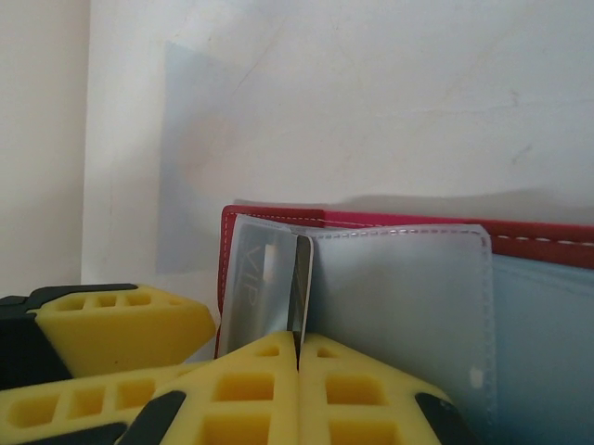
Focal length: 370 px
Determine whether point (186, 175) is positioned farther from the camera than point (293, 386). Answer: Yep
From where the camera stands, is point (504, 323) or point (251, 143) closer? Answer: point (504, 323)
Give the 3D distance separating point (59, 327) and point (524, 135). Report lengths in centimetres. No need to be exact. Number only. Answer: 15
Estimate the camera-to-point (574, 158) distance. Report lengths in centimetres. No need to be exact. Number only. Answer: 6
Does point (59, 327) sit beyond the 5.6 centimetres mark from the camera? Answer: Yep
